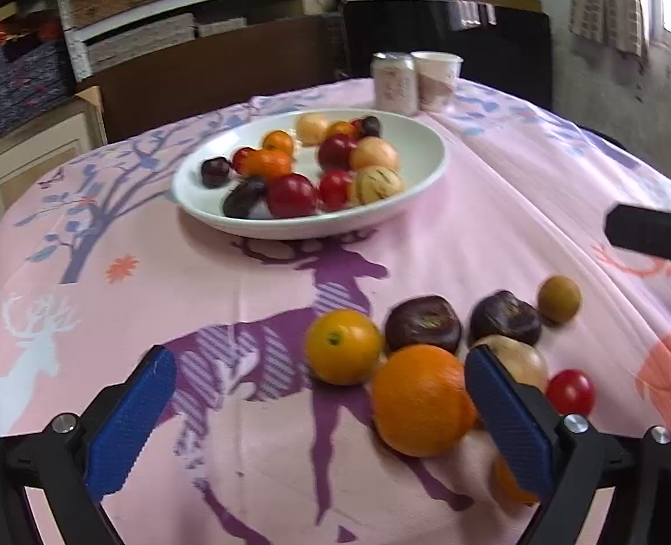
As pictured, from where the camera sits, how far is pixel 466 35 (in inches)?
40.80

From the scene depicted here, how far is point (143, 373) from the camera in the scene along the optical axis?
89 mm

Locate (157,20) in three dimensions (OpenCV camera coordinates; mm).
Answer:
(-614, -868, 880)

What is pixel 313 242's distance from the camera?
10.26 inches

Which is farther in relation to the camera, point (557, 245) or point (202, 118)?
point (202, 118)

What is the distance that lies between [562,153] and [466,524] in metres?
0.373

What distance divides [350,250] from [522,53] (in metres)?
1.468

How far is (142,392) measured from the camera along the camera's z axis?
85 millimetres

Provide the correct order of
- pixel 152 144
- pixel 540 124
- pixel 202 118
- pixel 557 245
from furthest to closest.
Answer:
pixel 202 118, pixel 152 144, pixel 540 124, pixel 557 245

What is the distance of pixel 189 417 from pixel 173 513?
0.175ft

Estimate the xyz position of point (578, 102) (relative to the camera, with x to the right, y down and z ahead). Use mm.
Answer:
(1123, -745, 1188)

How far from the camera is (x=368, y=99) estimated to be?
0.540 meters

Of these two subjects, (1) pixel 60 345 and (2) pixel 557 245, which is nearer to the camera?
(1) pixel 60 345

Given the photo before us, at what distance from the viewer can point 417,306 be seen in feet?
0.599

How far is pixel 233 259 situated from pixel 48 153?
1.163 meters

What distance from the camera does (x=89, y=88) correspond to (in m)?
0.837

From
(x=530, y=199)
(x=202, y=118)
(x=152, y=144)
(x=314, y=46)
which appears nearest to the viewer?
(x=530, y=199)

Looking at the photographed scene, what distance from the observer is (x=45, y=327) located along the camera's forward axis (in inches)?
8.20

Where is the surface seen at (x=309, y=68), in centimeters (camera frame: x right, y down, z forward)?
(-8.5, -70.0, 106.7)

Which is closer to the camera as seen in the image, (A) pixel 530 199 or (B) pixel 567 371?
(B) pixel 567 371

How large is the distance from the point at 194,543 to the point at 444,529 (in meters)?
0.105

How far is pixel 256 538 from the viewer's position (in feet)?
0.376

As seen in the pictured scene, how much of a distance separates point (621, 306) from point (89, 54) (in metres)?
1.442
